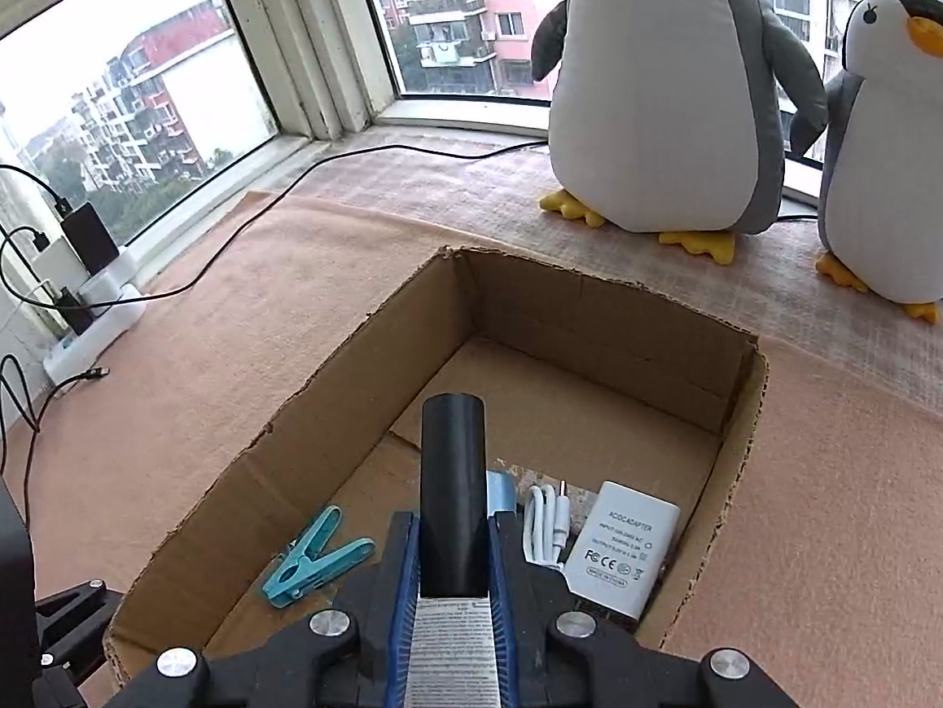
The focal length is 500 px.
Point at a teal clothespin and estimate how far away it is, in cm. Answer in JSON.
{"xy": [297, 576], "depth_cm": 20.8}
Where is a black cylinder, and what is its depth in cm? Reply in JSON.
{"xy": [451, 528], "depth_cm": 11.5}
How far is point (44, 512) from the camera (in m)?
0.29
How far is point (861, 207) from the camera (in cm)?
22.1
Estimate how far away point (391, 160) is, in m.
0.49
